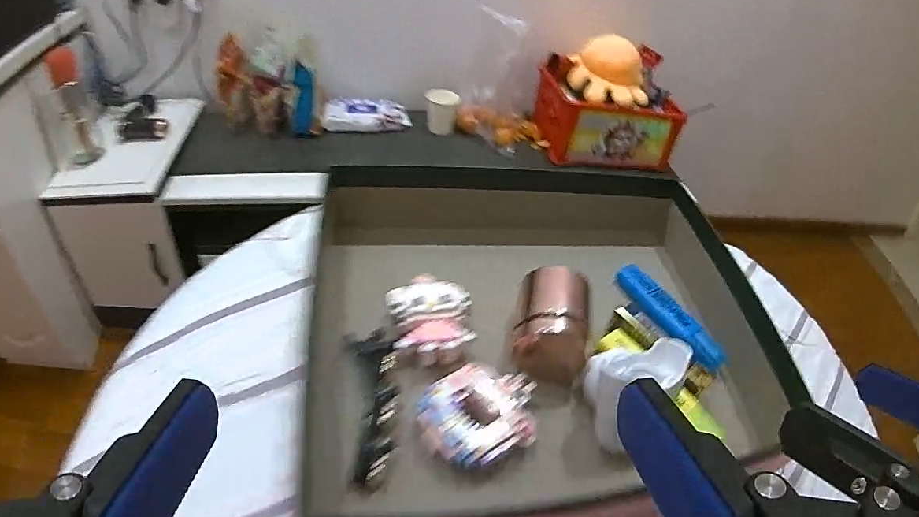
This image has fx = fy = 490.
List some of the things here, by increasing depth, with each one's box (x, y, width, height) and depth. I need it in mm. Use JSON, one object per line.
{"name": "copper metal cylinder", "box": [510, 266, 80, 119], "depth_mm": 254}
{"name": "black hair clip", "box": [346, 329, 54, 163], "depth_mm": 269}
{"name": "pink Hello Kitty figurine", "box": [386, 274, 89, 92], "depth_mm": 277}
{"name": "orange octopus plush", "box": [566, 34, 83, 73], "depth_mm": 968}
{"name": "red toy box", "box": [533, 55, 154, 114], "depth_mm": 1019}
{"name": "white paper cup", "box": [425, 88, 35, 48], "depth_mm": 1072}

